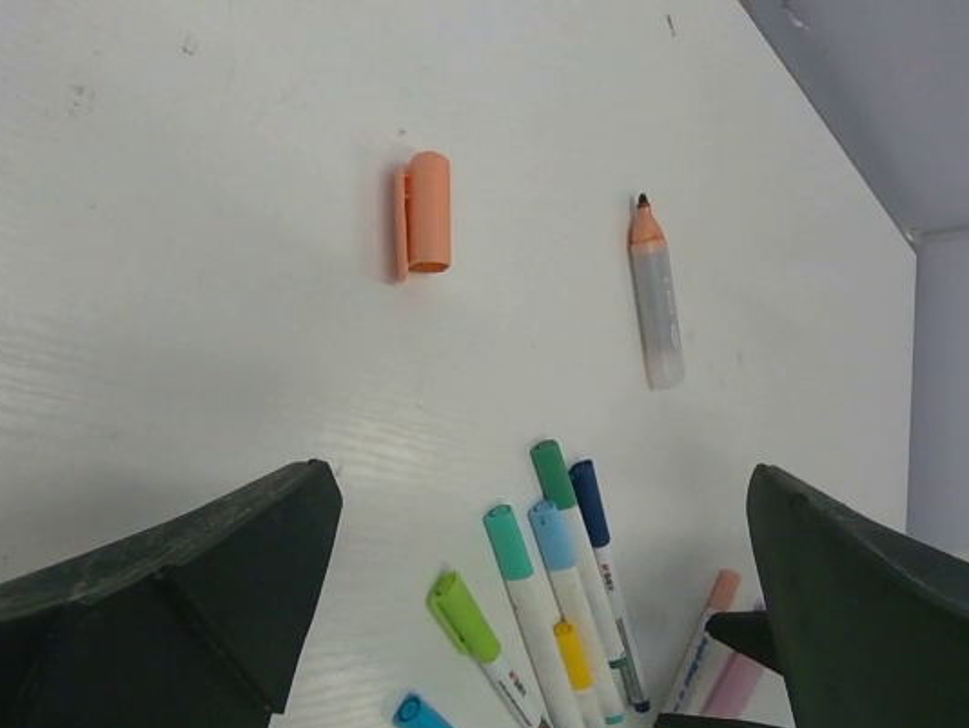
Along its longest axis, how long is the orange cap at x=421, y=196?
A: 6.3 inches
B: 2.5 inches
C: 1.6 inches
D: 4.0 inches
C: 1.6 inches
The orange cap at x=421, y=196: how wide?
0.8 inches
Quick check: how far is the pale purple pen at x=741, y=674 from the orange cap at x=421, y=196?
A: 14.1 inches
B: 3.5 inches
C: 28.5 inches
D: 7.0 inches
A: 14.1 inches
